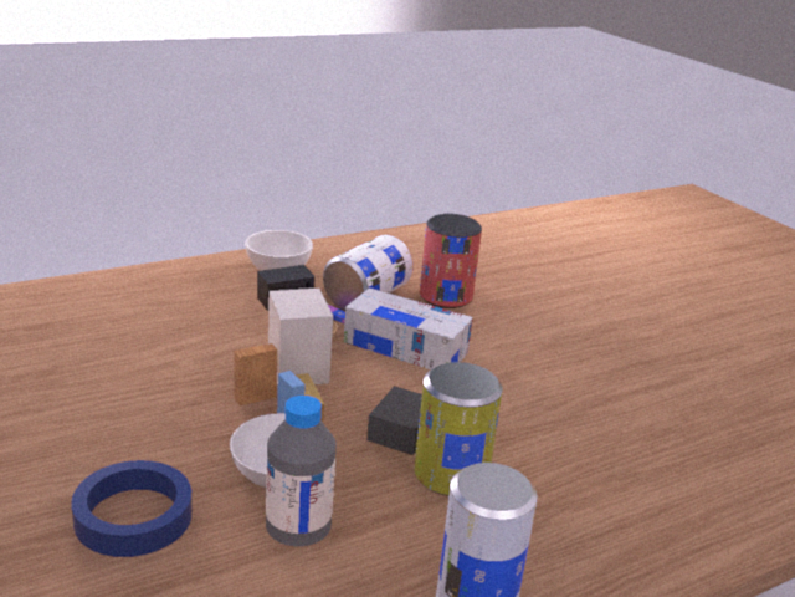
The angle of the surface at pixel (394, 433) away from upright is 0°.
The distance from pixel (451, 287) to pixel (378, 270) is 10.3 centimetres.
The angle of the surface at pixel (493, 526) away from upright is 0°.
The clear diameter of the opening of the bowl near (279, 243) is 8.7 centimetres.
